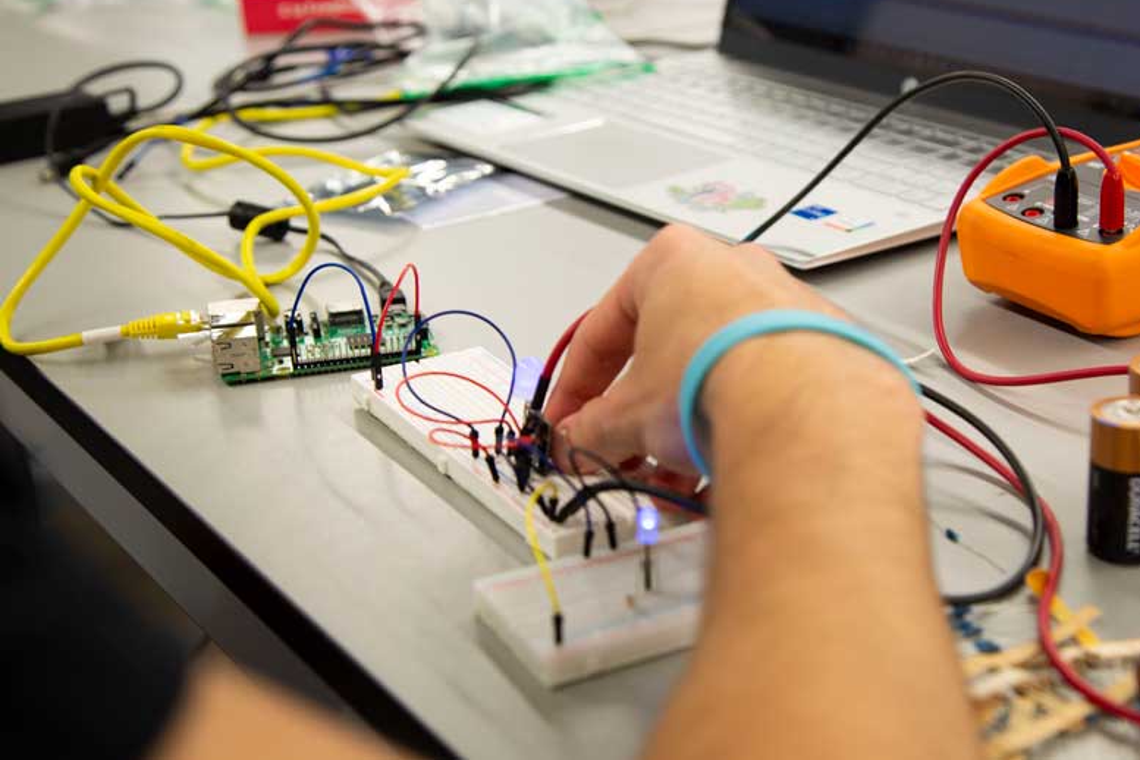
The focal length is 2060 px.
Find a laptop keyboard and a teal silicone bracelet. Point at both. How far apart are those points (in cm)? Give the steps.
Laptop keyboard: at (795, 128), depth ≈ 91.4 cm
Teal silicone bracelet: at (751, 330), depth ≈ 56.6 cm
Gap in the image plane ≈ 9.5 cm
Depth gap = 91.4 − 56.6 = 34.8 cm
Total distance = √(gap in the image plane² + depth gap²) = √(9.5² + 34.8²) = 36.1 cm
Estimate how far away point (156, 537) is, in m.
0.65
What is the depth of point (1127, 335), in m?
0.72
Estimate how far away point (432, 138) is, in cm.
93.2
